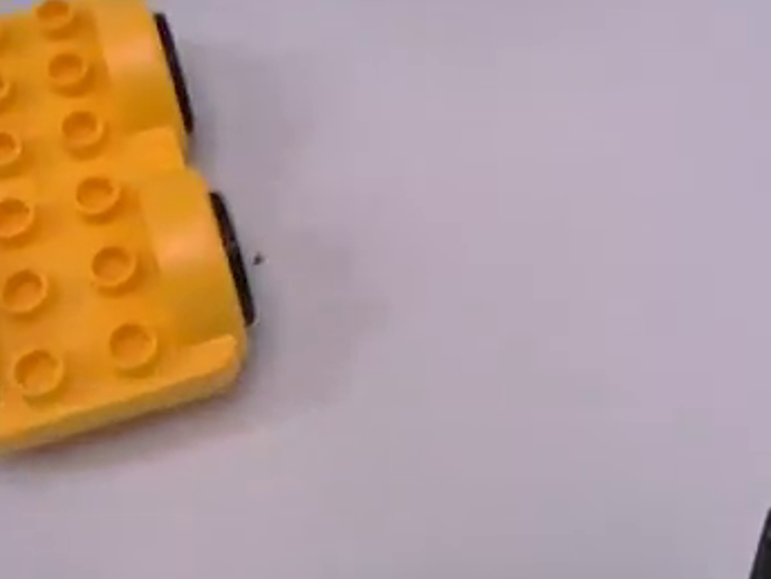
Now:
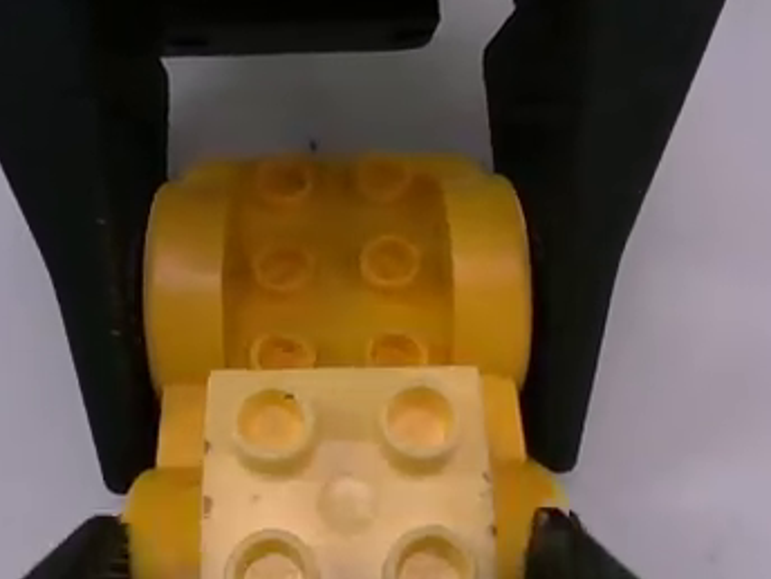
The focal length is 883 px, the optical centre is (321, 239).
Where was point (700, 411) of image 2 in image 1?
[336, 152]
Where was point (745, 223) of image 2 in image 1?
[370, 17]
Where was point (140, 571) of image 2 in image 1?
moved
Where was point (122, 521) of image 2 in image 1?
on the gripper
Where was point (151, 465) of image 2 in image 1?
moved
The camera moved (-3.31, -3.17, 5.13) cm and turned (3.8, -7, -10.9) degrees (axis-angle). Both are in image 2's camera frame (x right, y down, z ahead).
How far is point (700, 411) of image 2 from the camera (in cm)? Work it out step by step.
Match in image 1: (336, 152)
Lens distortion: small
Without the rotation = (336, 152) rotated by (-3.8, 7, 10.9) degrees = (455, 225)
Parallax in x = 455 - 700 = -245 px
Pixels from centre = 455 - 321 = 134 px
Depth = (focal length * move right - pixels from centre * move ahead) / parallax = (883 * (-3.31) - 134 * 5.13) / (-245) = (-2922.73 - 687.42) / (-245) = -3610.15 / (-245) = 14.7 cm
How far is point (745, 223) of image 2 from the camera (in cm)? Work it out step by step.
Match in image 1: (370, 17)
Lens distortion: small
Without the rotation = (370, 17) rotated by (-3.8, 7, 10.9) degrees = (513, 98)
Parallax in x = 513 - 745 = -232 px
Pixels from centre = 513 - 321 = 192 px
Depth = (focal length * move right - pixels from centre * move ahead) / parallax = (883 * (-3.31) - 192 * 5.13) / (-232) = (-2922.73 - 984.96) / (-232) = -3907.69 / (-232) = 16.8 cm
